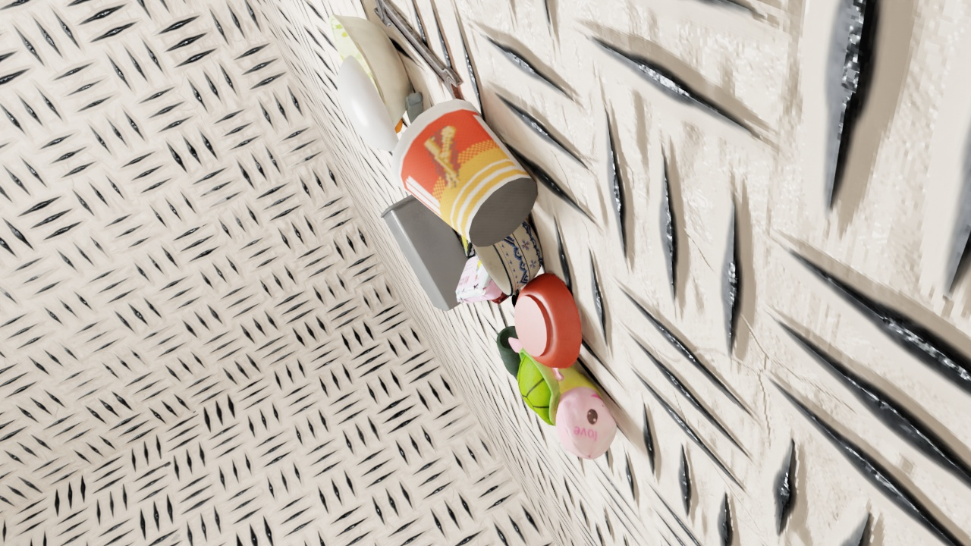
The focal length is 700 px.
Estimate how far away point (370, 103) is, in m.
0.995
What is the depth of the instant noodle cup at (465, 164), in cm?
76.1
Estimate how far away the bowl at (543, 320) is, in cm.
86.0
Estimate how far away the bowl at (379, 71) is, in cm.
104.9
